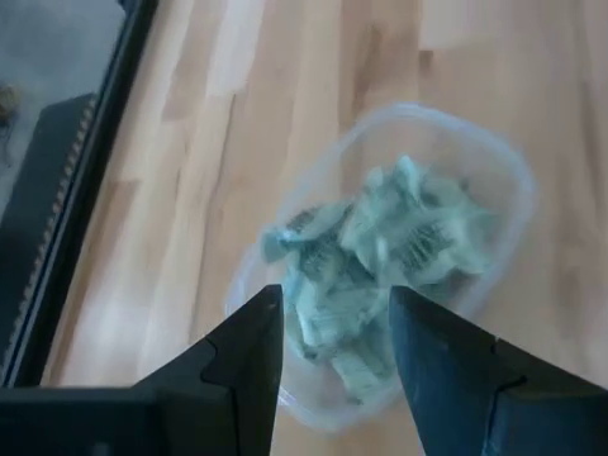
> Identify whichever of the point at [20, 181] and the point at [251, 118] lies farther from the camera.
It's the point at [20, 181].
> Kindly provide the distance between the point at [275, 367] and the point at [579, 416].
My estimate is 0.06 metres.
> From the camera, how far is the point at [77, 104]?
It's roughly 2.05 metres from the lens.
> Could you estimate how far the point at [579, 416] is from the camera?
The point at [579, 416] sits about 0.04 metres away.
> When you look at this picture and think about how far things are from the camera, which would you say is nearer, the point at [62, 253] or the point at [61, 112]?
The point at [62, 253], by the look of it.
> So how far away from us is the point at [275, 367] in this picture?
About 0.09 metres.
